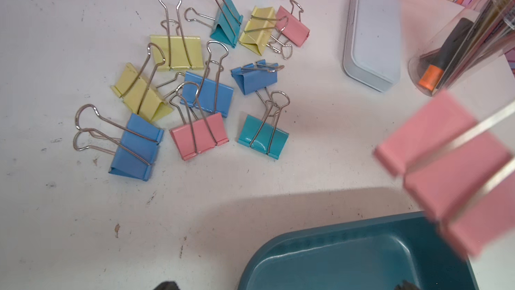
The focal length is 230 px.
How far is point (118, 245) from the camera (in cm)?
19.9
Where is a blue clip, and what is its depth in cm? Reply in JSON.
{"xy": [254, 76], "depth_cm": 27.9}
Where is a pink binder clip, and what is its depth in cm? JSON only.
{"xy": [199, 136], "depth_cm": 23.9}
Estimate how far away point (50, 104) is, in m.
0.214
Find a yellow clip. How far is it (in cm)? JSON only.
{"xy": [254, 39], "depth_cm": 29.5}
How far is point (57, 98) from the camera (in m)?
0.217
